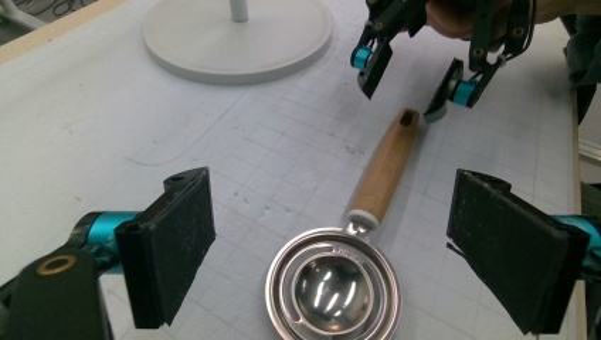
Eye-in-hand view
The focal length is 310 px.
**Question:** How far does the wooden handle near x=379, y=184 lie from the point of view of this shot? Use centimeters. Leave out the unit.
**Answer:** 20

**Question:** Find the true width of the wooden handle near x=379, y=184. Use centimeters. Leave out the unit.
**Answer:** 2

